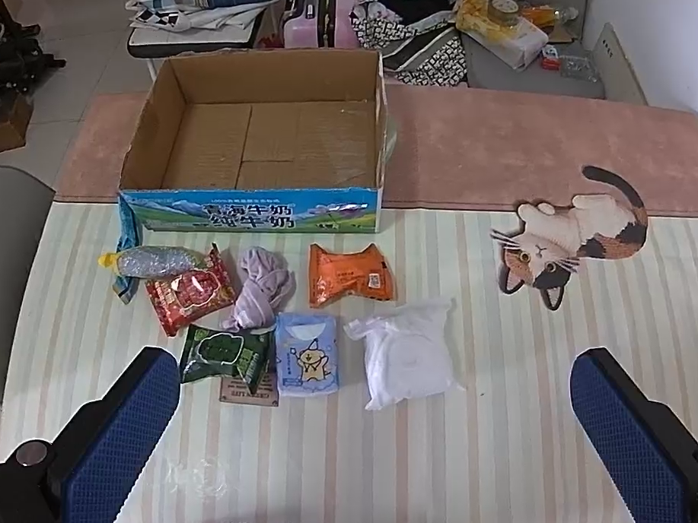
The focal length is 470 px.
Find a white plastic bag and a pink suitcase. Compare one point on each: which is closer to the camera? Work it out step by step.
White plastic bag: pixel (406, 340), depth ≈ 52.6 cm
Pink suitcase: pixel (317, 7), depth ≈ 128.3 cm
Compare the depths: 52.6 < 128.3
Closer: white plastic bag
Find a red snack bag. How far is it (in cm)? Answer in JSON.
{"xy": [181, 299], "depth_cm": 56.7}
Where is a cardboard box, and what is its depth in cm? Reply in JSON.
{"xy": [245, 141], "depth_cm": 72.3}
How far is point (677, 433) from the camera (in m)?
0.07
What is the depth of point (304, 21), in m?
1.26
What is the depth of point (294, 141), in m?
0.73
